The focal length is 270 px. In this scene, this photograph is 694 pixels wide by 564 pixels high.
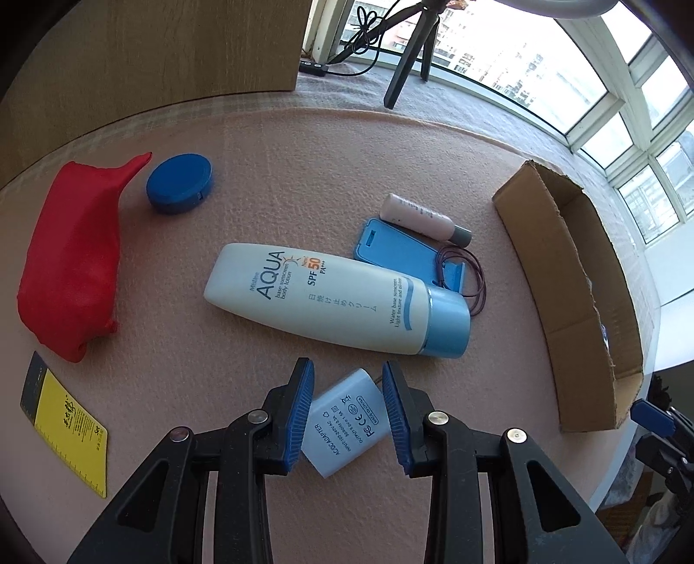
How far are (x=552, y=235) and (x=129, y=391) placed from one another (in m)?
0.309

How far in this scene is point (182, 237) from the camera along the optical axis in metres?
0.136

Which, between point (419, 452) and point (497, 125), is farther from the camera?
point (497, 125)

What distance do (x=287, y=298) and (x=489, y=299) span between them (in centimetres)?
14.9

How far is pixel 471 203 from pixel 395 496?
0.786 feet

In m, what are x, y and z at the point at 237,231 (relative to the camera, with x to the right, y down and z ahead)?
(-0.067, -0.039, 0.148)

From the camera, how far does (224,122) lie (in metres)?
0.178

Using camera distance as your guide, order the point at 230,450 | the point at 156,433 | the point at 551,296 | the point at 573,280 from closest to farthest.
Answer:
the point at 230,450 < the point at 156,433 < the point at 573,280 < the point at 551,296

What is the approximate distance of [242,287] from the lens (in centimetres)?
11.6

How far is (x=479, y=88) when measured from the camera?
38.4 cm

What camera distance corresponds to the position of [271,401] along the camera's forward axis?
3.31 inches

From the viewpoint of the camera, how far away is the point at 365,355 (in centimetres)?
14.2

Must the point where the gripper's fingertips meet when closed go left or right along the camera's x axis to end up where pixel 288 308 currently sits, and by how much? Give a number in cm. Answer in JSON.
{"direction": "left", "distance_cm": 2.7}

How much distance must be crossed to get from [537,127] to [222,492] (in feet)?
2.816

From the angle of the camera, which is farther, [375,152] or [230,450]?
[375,152]

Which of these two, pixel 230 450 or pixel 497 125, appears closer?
pixel 230 450

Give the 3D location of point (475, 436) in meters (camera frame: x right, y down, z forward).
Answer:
(0.039, 0.044, 0.068)

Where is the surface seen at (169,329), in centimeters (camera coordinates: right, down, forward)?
(-9.4, 1.8, 11.8)

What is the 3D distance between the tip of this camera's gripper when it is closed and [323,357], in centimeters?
1.4

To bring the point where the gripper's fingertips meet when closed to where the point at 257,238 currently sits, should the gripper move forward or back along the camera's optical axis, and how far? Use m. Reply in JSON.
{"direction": "forward", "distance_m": 0.019}

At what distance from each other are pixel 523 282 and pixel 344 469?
0.208m

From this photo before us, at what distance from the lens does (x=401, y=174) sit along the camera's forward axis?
20.4cm

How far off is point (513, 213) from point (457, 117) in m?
0.206

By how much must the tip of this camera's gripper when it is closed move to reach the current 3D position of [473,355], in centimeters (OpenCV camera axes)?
(8.4, 0.5, 3.1)

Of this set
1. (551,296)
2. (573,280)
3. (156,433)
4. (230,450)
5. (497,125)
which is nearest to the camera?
(230,450)

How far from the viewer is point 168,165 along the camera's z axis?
13.7 centimetres

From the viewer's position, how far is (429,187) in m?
0.208
